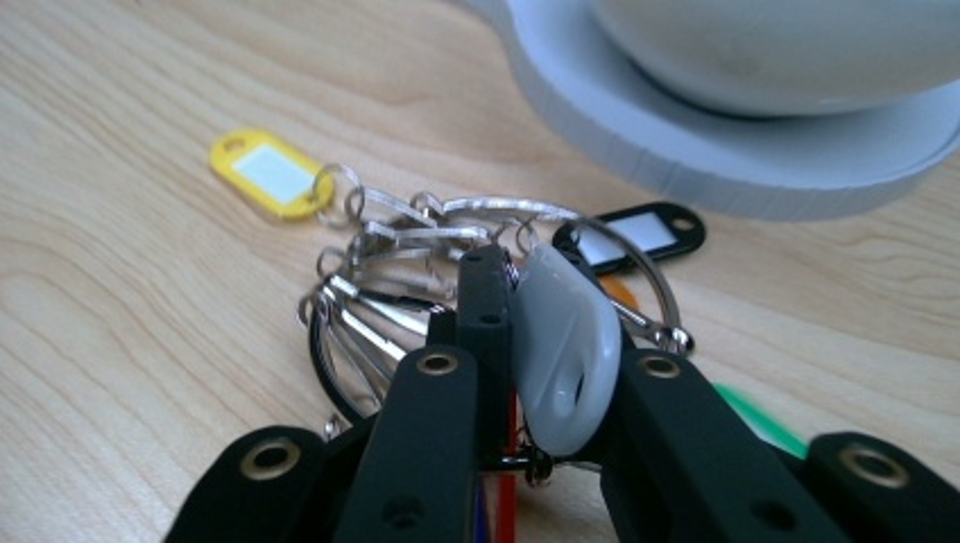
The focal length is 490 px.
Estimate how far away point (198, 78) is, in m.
0.182
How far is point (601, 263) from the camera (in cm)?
13.5
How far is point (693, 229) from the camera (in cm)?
14.8
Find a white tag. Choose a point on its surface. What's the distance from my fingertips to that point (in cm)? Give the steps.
Where the fingertips would meet: pixel (518, 299), depth ≈ 11.2 cm
White tag: pixel (567, 345), depth ≈ 8.0 cm
Ahead = object depth − fingertip depth = 8.0 − 11.2 = -3.2 cm
Right of the fingertips ≈ 0.5 cm
Down from the fingertips ≈ 0.5 cm
Total distance = √(ahead² + right² + down²) = √((-3.2)² + 0.5² + 0.5²) = 3.3 cm
